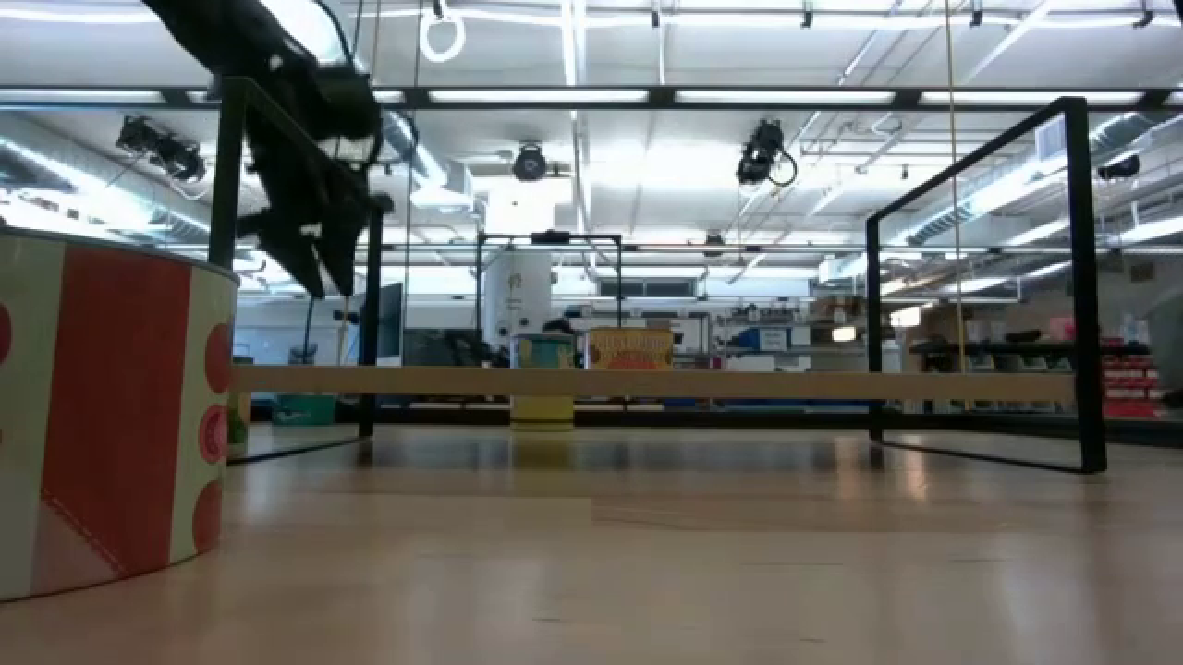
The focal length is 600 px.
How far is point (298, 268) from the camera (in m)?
0.62
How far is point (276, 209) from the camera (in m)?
0.58
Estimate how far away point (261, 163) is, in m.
0.56
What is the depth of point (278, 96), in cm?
54.8
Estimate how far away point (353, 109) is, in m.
0.61
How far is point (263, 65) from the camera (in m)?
0.54
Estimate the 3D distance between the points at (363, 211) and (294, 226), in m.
0.11
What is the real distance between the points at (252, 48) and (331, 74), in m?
0.09
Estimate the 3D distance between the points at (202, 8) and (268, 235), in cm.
20.1
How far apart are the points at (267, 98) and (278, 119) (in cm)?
1.8
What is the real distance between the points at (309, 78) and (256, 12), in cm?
6.9
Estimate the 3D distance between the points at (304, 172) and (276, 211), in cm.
4.7
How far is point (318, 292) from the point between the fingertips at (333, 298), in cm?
1.9
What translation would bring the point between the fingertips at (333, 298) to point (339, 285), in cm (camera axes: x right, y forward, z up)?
1.6, -2.5, 1.2
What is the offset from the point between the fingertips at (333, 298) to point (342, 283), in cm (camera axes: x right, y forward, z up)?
2.0, -2.5, 1.4
